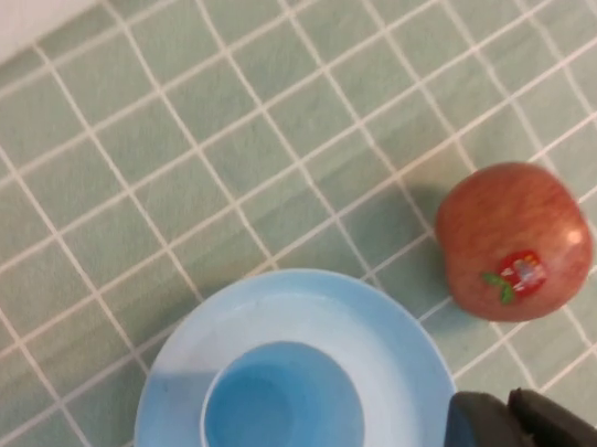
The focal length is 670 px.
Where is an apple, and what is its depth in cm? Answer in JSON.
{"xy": [512, 231], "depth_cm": 36.4}
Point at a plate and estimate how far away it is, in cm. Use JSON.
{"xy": [328, 314], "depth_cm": 40.6}
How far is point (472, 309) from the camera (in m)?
0.391
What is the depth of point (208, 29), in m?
0.427
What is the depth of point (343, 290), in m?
0.402
